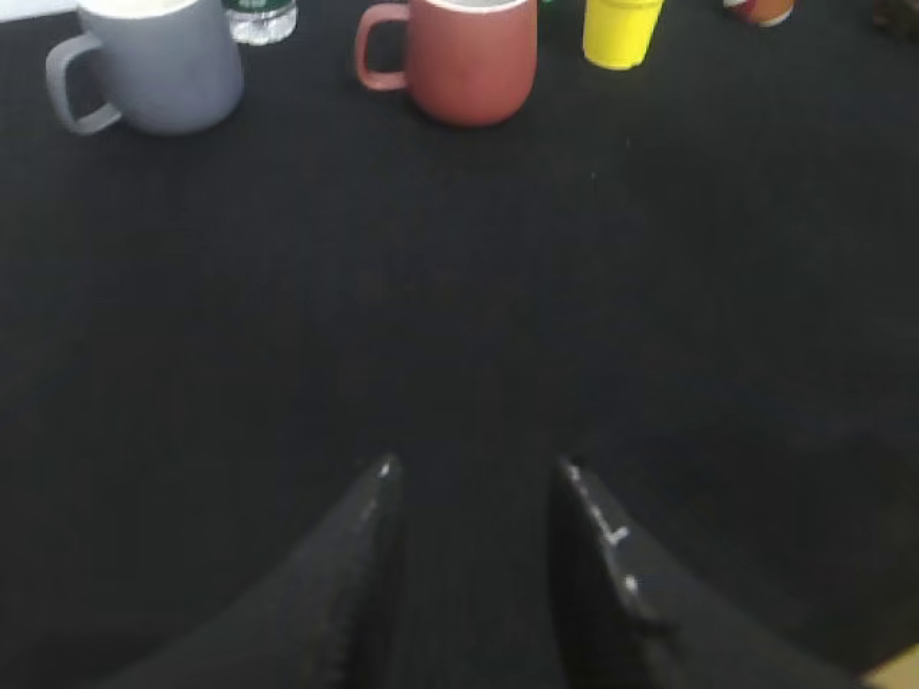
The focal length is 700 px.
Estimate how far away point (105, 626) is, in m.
0.27
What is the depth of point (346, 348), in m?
0.35
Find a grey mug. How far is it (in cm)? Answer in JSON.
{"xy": [151, 65], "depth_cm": 41.8}
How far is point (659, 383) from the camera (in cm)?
34.7
